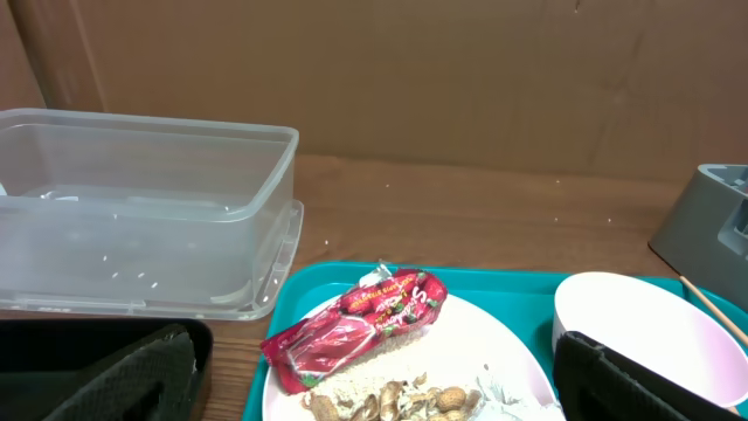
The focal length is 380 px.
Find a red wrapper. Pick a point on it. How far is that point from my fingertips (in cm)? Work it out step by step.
Where the fingertips would meet: pixel (371, 346), depth ≈ 9.5 cm
Red wrapper: pixel (386, 309), depth ≈ 28.1 cm
Ahead = object depth − fingertip depth = 28.1 − 9.5 = 18.6 cm
Right of the fingertips ≈ 0.9 cm
Down from the fingertips ≈ 3.8 cm
Straight-line distance = √(ahead² + right² + down²) = √(18.6² + 0.9² + 3.8²) = 19.0 cm
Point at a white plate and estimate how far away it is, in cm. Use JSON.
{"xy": [494, 349], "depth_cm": 28.5}
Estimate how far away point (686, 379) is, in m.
0.274
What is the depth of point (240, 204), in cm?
44.8
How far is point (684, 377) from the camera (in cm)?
27.6
